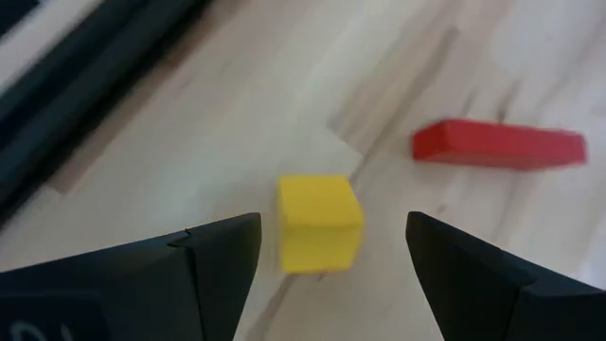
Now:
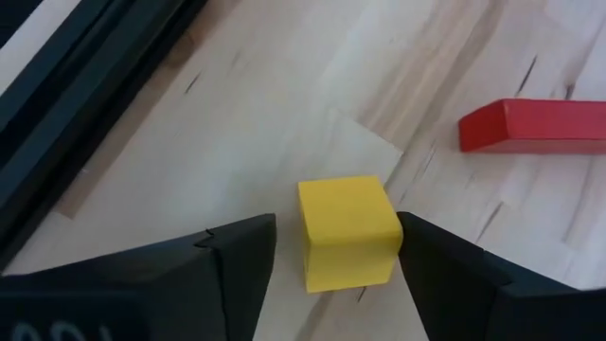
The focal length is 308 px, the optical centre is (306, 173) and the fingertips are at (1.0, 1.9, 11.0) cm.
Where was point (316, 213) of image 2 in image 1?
[295, 203]
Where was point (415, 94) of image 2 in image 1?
[375, 111]
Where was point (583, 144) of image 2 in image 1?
[509, 158]
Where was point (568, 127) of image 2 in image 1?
[496, 144]
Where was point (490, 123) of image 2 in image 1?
[437, 137]
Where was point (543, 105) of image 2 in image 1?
[480, 126]
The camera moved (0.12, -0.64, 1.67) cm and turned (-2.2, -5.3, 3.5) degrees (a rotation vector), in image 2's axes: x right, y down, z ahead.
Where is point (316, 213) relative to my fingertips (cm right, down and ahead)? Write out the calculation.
In image 1: (295, 203)
Lens distortion: small
Corrected for the turn = (295, 203) rotated by (2.2, 5.3, -3.5) degrees = (325, 191)
Disparity in y = 191 - 213 = -22 px
Pixels from centre = 191 - 173 = 18 px
Depth = (focal length × move down - pixels from centre × move ahead) / disparity = (308 × (-0.64) - 18 × 1.67) / (-22) = (-197.12 - 30.06) / (-22) = -227.18 / (-22) = 10.3 cm
Right of the camera = (x - centre x) × depth / focal length = (316 - 306) × 10.3 / 308 = 0.3 cm
Down from the camera = (y - centre y) × depth / focal length = (213 - 173) × 10.3 / 308 = 1.3 cm
From the fingertips = (right, down, depth) - fingertips = (0.3, 1.3, 10.3) - (1.0, 1.9, 11.0) = (-0.7, -0.6, -0.7) cm
Would closing now pinch that exact spot? yes
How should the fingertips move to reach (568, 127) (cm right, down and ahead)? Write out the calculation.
In image 1: (496, 144)
Lens distortion: small
Corrected for the turn = (496, 144) rotated by (2.2, 5.3, -3.5) degrees = (536, 116)
Disparity in x = 536 - 568 = -32 px
Pixels from centre = 536 - 306 = 230 px
Depth = (focal length × move right - pixels from centre × move ahead) / disparity = (308 × 0.12 - 230 × 1.67) / (-32) = (36.96 - 384.1) / (-32) = -347.14 / (-32) = 10.8 cm
Right of the camera = (x - centre x) × depth / focal length = (568 - 306) × 10.8 / 308 = 9.2 cm
Down from the camera = (y - centre y) × depth / focal length = (127 - 173) × 10.8 / 308 = -1.6 cm
From the fingertips = (right, down, depth) - fingertips = (9.2, -1.6, 10.8) - (1.0, 1.9, 11.0) = (8.2, -3.5, -0.2) cm
Would closing now pinch that exact spot? no
